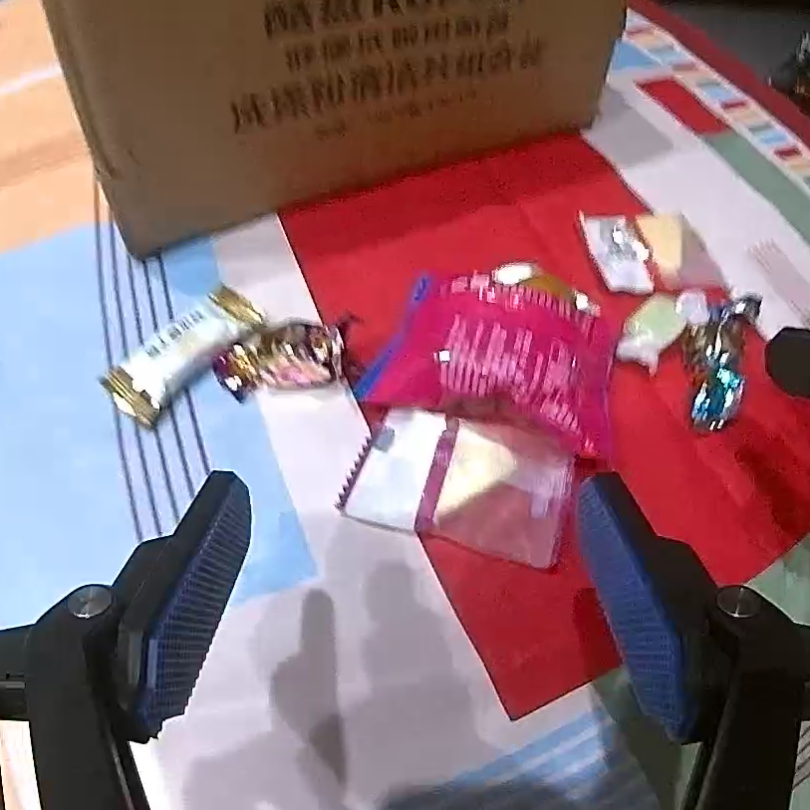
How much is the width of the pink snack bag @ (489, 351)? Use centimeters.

4.2 cm.

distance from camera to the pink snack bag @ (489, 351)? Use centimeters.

17.6 cm.

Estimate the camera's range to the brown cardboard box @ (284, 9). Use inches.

7.0 in.

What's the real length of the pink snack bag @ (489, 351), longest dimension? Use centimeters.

6.7 cm.

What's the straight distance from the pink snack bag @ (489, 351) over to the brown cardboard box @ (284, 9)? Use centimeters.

12.7 cm.

